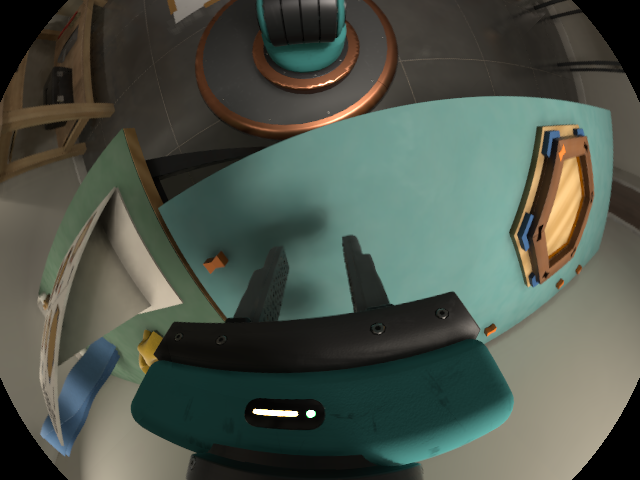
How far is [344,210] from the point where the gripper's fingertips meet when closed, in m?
0.07

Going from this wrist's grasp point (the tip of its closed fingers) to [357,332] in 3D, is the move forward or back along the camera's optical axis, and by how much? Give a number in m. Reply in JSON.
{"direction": "back", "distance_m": 0.097}

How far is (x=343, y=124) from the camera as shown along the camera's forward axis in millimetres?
167

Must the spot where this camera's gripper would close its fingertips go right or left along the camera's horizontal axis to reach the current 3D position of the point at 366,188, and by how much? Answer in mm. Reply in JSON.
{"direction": "right", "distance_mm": 48}

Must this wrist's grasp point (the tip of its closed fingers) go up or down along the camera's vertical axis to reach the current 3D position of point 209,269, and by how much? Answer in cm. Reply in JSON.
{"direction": "down", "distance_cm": 2.4}

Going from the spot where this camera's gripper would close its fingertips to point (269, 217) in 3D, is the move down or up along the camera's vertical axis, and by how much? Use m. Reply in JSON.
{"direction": "up", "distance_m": 0.032}

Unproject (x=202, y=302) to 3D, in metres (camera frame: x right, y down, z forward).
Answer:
(-0.166, 0.088, 0.255)

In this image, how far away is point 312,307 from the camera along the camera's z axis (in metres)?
0.26

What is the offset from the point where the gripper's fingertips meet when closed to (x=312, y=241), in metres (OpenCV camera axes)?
(-0.004, -0.008, 0.064)

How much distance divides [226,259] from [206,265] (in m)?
0.03

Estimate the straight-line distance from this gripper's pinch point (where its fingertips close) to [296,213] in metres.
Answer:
0.07

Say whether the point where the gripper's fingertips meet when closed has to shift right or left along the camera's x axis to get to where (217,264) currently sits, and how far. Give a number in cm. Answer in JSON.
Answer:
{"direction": "left", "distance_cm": 10.8}

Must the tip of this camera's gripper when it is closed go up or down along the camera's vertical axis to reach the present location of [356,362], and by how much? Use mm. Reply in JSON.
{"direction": "down", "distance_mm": 22}

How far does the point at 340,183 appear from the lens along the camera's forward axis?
0.19 meters

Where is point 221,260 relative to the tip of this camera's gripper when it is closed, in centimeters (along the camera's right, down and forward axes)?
(-10.3, 1.3, 5.8)

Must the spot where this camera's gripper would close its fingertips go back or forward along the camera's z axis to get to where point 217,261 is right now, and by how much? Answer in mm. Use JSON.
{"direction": "forward", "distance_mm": 56}

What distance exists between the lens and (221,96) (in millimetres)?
427

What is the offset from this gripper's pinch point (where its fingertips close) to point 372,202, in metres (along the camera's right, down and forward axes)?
(0.055, -0.046, 0.047)
